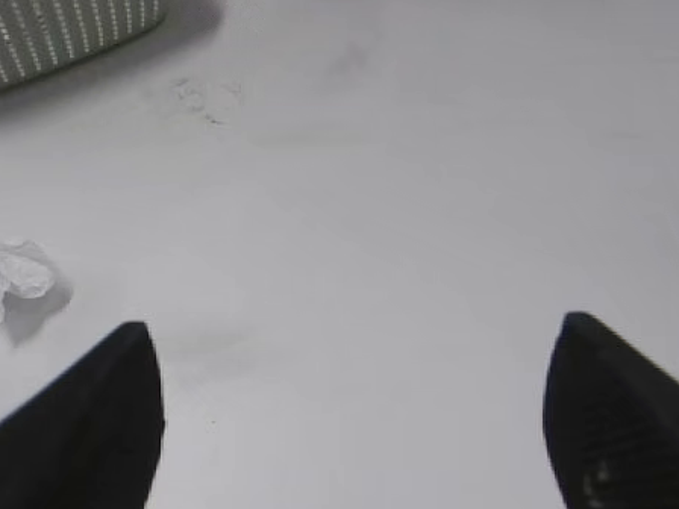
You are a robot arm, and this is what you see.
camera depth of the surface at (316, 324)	36.1 cm
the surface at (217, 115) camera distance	45.2 cm
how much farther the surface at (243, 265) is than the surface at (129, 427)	27.6 cm
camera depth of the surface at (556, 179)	41.6 cm
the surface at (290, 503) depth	31.0 cm
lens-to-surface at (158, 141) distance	44.0 cm
